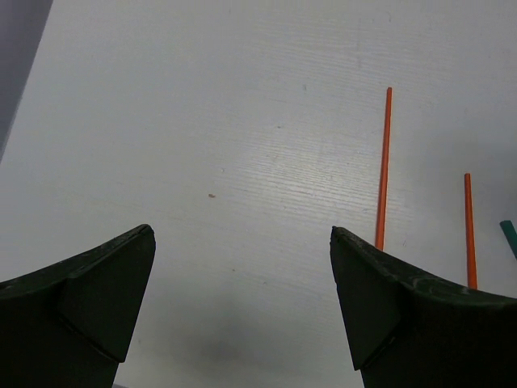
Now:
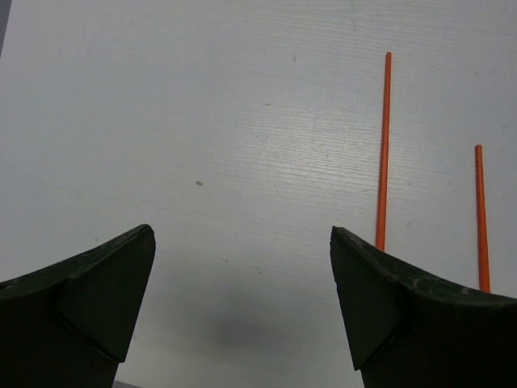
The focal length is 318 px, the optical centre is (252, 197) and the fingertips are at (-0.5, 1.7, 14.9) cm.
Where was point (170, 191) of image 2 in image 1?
[184, 202]
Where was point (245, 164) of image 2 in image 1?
[255, 180]
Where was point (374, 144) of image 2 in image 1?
[374, 168]
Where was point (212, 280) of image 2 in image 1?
[219, 289]
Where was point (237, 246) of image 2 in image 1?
[244, 256]
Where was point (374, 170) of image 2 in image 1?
[374, 191]
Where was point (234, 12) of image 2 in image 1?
[251, 43]
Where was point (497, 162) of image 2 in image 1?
[483, 190]
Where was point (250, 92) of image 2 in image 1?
[263, 115]
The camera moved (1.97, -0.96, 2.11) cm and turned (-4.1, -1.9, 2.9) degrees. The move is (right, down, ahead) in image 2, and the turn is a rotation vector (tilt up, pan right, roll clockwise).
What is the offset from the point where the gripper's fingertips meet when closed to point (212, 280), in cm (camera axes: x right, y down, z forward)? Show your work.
Same point in image 1: (219, 289)
Lens distortion: small
With the camera's turn undone = (219, 289) rotated by (4.1, 1.9, -2.9) degrees = (234, 266)
Parallax in x = 234 - 212 = 22 px
Pixels from centre = 234 - 252 = -18 px
Depth = (focal length * move right - pixels from centre * move ahead) / parallax = (318 * 1.97 - (-18) * 2.11) / 22 = (626.46 - (-37.98)) / 22 = 664.44 / 22 = 30.2 cm
Right of the camera = (x - centre x) * depth / focal length = (212 - 252) * 30.2 / 318 = -3.8 cm
Down from the camera = (y - centre y) * depth / focal length = (280 - 197) * 30.2 / 318 = 7.9 cm
From the fingertips = (right, down, depth) - fingertips = (-3.8, 7.9, 30.2) - (-0.5, 1.7, 14.9) = (-3.3, 6.2, 15.3) cm
Between the fingers? no
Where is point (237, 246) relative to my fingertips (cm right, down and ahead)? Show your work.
Same point in image 1: (244, 256)
Lens distortion: small
With the camera's turn undone = (244, 256) rotated by (4.1, 1.9, -2.9) degrees = (257, 233)
Parallax in x = 257 - 237 = 20 px
Pixels from centre = 257 - 252 = 5 px
Depth = (focal length * move right - pixels from centre * move ahead) / parallax = (318 * 1.97 - 5 * 2.11) / 20 = (626.46 - 10.55) / 20 = 615.91 / 20 = 30.8 cm
Right of the camera = (x - centre x) * depth / focal length = (237 - 252) * 30.8 / 318 = -1.5 cm
Down from the camera = (y - centre y) * depth / focal length = (246 - 197) * 30.8 / 318 = 4.7 cm
From the fingertips = (right, down, depth) - fingertips = (-1.5, 4.7, 30.8) - (-0.5, 1.7, 14.9) = (-1.0, 3.0, 15.9) cm
Between the fingers? no
